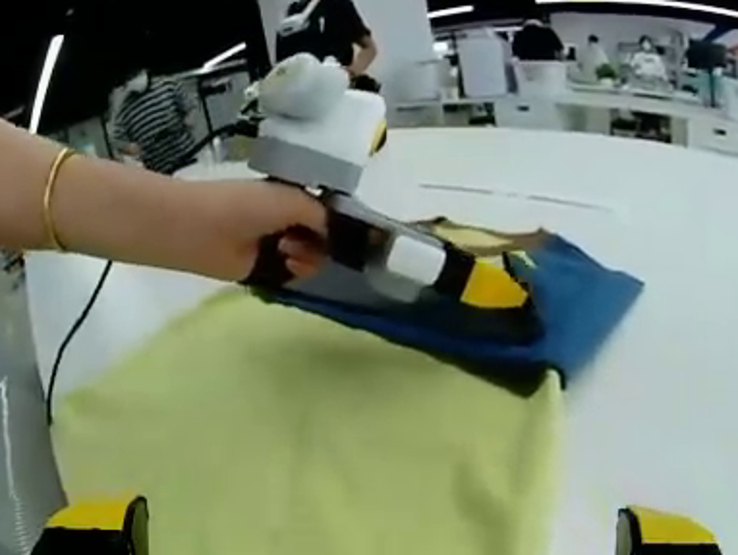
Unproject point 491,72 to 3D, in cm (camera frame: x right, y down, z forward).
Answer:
(78.3, -135.0, 235.4)

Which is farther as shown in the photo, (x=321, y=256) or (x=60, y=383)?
(x=60, y=383)

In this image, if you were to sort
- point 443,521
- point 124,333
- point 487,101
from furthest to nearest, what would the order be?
1. point 487,101
2. point 124,333
3. point 443,521

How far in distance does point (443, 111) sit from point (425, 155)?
238.9cm

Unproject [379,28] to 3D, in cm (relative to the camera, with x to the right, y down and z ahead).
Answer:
(7.6, -196.2, 278.9)

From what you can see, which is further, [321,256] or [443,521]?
[321,256]

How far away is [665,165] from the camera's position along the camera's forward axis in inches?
23.85

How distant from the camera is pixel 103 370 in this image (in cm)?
32.4

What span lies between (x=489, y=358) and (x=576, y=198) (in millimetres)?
362

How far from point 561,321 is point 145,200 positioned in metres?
0.27

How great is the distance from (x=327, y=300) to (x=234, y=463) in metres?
0.16

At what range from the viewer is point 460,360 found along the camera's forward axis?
24.7 centimetres

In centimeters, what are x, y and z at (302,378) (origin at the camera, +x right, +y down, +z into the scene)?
(-4.2, 6.3, 25.0)

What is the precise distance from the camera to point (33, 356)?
0.39m

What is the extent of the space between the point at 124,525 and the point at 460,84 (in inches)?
114.44

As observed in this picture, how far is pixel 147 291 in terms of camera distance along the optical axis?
470 mm

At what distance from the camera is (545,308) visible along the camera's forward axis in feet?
0.87

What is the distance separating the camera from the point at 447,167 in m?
0.72

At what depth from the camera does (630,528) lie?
0.07 m

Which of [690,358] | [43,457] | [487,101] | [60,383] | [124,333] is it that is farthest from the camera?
[487,101]

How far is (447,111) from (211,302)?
299.5 cm

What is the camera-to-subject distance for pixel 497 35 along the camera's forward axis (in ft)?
7.39

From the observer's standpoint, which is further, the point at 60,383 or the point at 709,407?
the point at 60,383
